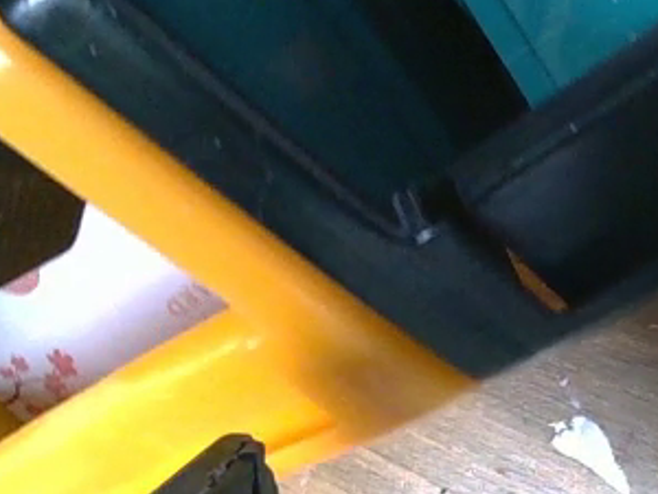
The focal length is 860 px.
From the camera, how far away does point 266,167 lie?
79 mm

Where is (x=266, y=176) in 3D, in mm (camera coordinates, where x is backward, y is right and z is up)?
(-80, -5, 6)

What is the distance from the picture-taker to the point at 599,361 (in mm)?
124

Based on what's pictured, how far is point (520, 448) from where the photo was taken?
0.435ft

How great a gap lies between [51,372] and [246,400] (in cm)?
7.4

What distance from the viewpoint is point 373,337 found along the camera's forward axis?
3.59 inches

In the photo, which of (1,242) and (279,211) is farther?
(1,242)

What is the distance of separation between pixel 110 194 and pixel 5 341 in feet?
0.338

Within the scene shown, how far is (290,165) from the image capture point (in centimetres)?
7.9

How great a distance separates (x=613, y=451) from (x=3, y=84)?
0.094 metres

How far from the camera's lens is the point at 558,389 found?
0.128 m

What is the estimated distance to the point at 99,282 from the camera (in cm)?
15.9

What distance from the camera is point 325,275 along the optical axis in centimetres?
8.7

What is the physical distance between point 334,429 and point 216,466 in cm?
2.2

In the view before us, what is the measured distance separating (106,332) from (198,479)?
0.272 ft

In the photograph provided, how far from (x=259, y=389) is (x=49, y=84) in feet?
0.162

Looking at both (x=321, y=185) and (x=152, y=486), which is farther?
(x=152, y=486)

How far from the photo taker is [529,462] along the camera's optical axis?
132 millimetres

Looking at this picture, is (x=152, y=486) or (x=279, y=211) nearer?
(x=279, y=211)

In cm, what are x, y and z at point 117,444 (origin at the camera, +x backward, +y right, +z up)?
(-12.4, -2.8, -2.6)

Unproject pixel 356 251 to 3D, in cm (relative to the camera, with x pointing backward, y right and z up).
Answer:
(-8.4, 0.3, 0.0)
